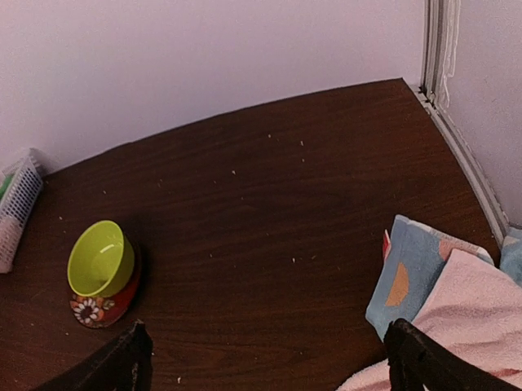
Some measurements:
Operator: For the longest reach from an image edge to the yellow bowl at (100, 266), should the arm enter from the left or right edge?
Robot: right
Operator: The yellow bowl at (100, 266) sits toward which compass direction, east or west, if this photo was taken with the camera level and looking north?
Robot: west
